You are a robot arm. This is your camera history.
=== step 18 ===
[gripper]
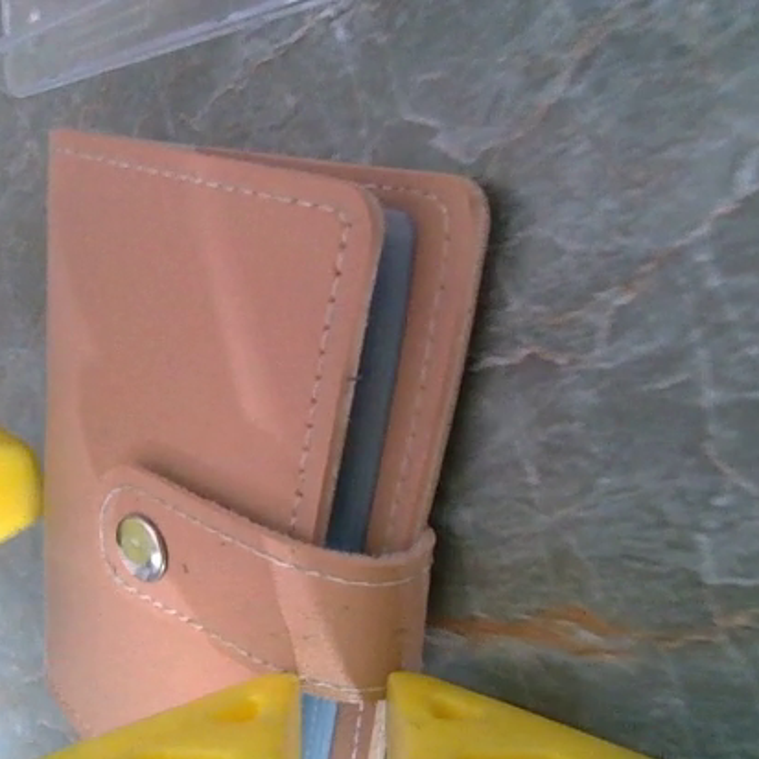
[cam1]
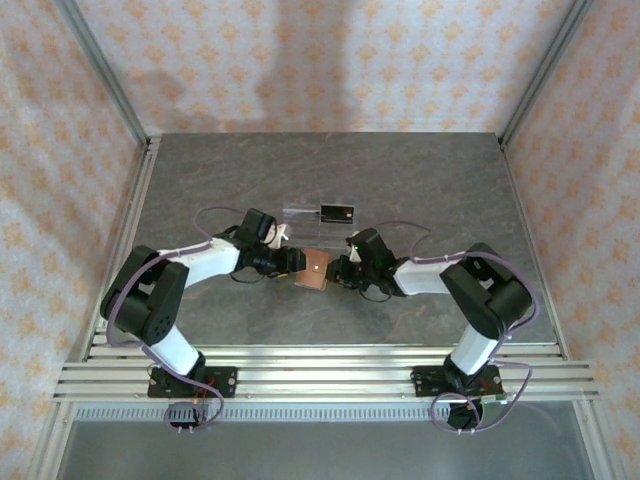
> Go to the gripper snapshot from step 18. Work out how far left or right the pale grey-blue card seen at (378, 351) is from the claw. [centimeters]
0.4 centimeters to the right
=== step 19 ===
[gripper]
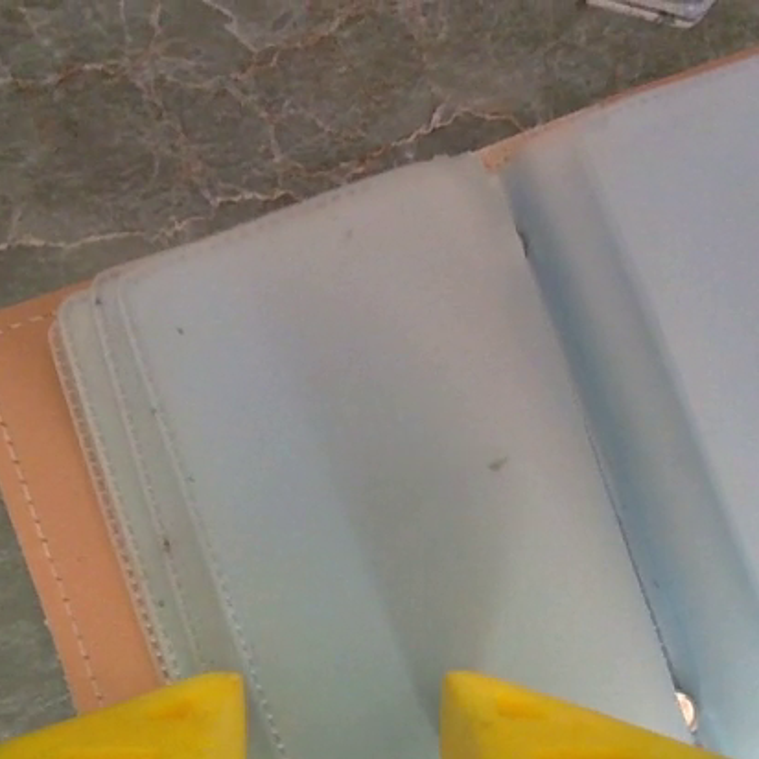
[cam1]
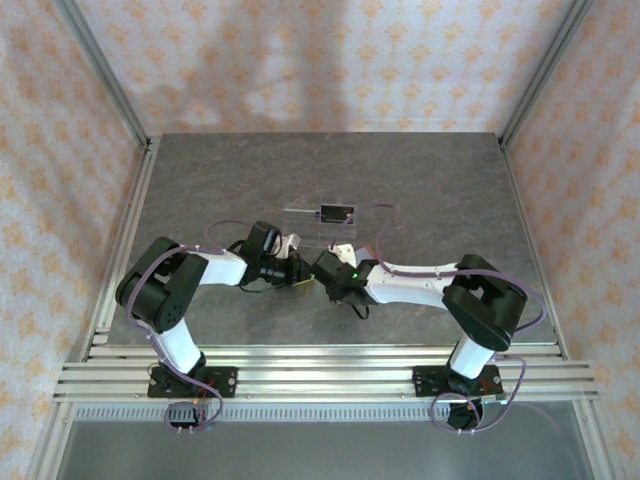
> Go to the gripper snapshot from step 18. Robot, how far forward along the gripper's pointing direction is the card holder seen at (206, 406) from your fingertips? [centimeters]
~1.8 centimeters
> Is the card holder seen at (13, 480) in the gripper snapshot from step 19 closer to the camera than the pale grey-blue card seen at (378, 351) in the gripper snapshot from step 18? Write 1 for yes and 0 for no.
0
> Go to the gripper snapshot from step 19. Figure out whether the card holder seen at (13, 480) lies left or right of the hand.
Left
